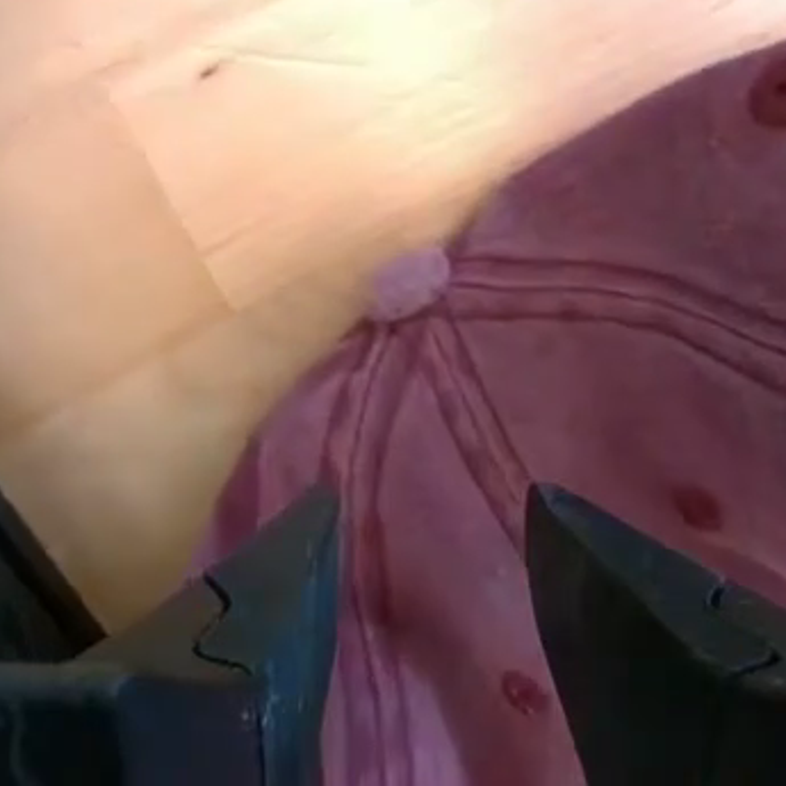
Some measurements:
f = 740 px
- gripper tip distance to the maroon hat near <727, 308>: 0.07 m
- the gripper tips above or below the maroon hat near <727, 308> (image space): below
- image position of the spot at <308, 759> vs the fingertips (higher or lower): lower
